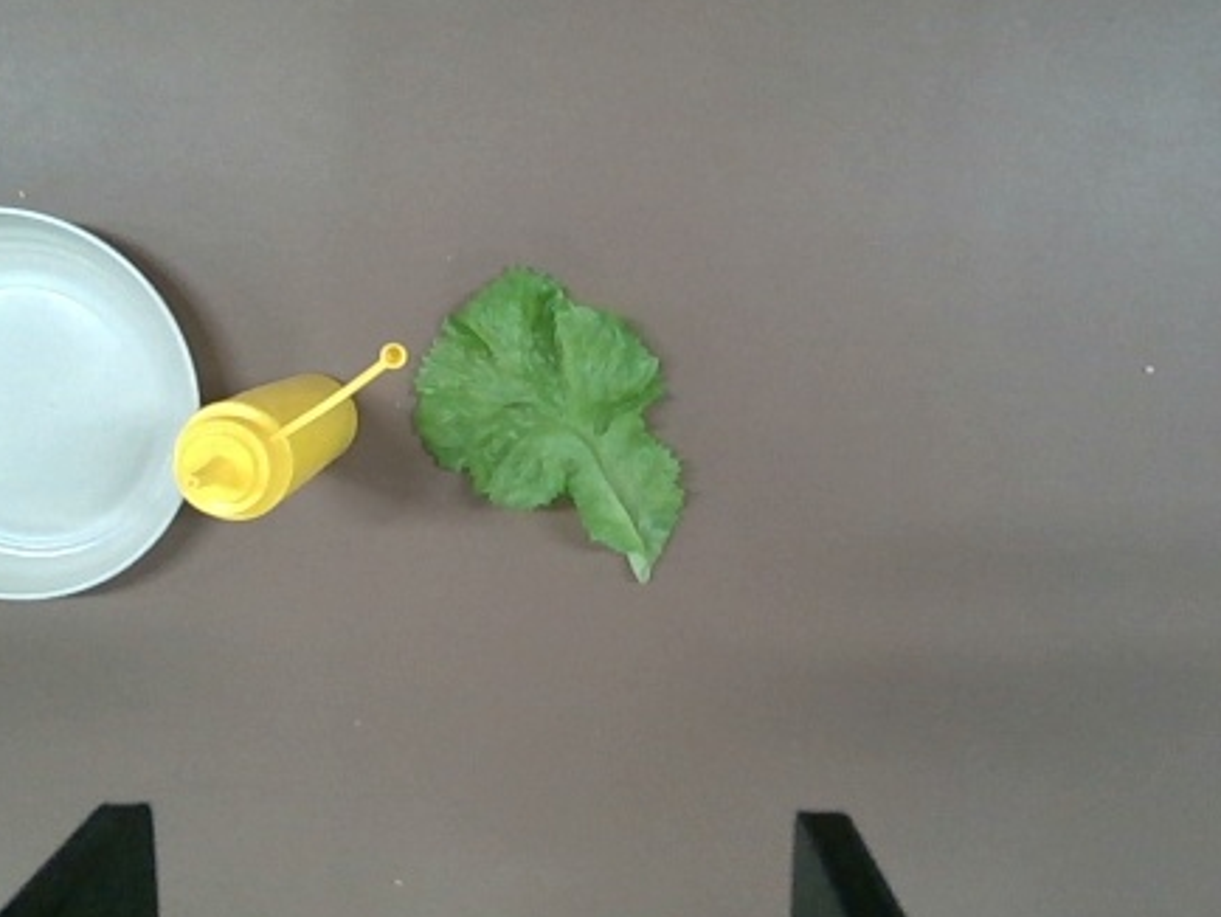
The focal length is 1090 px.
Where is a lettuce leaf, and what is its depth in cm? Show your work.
Position in the image: (538, 386)
Edge pixels: (434, 341), (678, 474)
Apparent size = √((678 - 434)² + (474 - 341)²) = 278 px
Real size ≈ 14.2 cm
Distance = focal length × real size / apparent size = 1090 × 14.2 / 278 = 55.7 cm
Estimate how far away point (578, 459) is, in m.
0.55
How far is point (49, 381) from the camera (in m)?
0.56
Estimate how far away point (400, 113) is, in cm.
54.0
